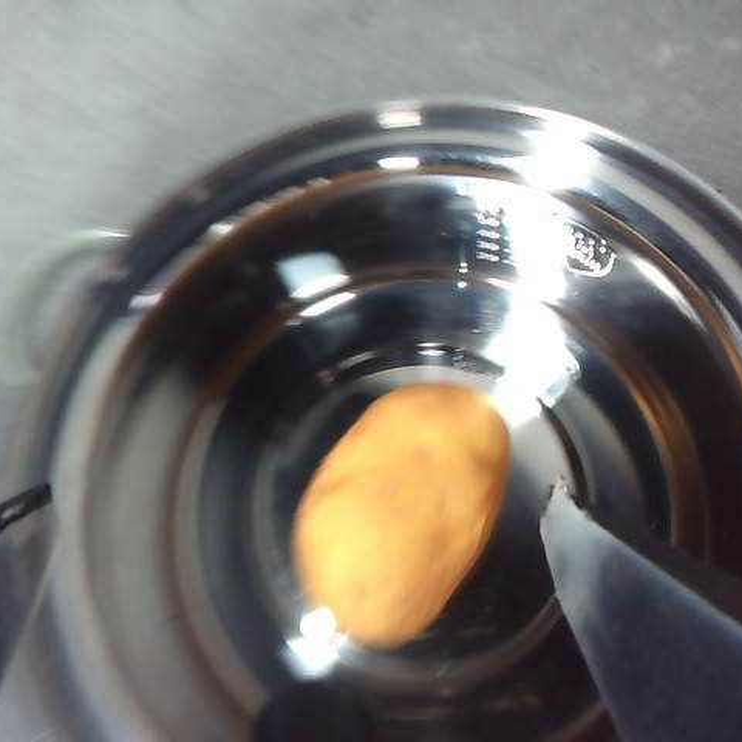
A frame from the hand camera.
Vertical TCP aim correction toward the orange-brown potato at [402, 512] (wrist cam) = Down.
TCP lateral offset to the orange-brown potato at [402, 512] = Right by 3.1 cm.
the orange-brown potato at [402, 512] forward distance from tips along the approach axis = 6.9 cm.
